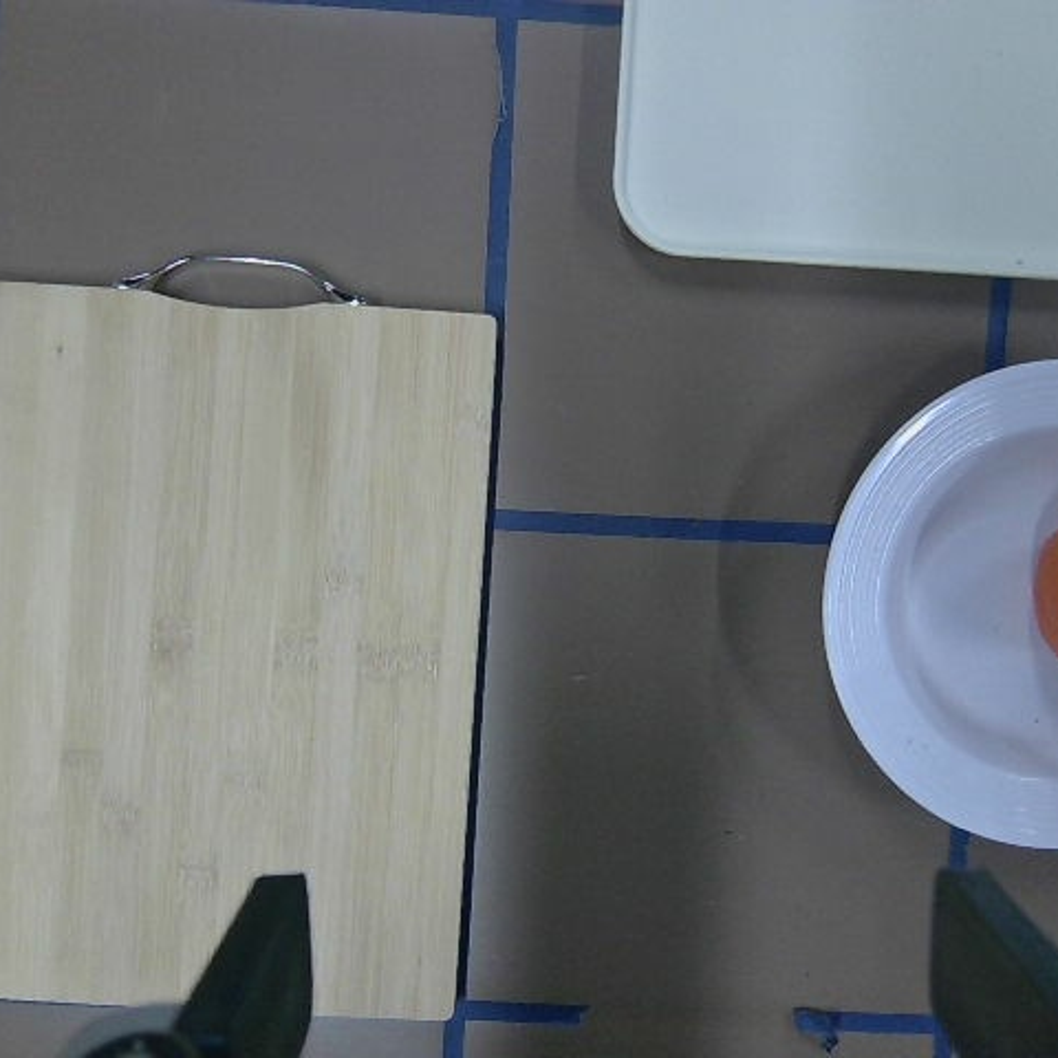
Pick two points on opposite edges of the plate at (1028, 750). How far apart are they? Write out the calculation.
True size ≈ 21.8 cm
Opposite edges: (1028, 364), (1028, 845)
Apparent size = 845 - 364 = 481 px
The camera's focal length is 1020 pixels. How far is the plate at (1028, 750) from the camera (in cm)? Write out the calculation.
Depth = focal length × true size / apparent size = 1020 × 21.8 / 481 = 46.2 cm
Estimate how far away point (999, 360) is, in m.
0.489
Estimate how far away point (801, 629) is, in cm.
49.2
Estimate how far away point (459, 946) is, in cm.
49.3
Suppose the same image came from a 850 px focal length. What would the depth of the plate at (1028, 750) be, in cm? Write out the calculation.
Depth = focal length × true size / apparent size = 850 × 21.8 / 481 = 38.5 cm
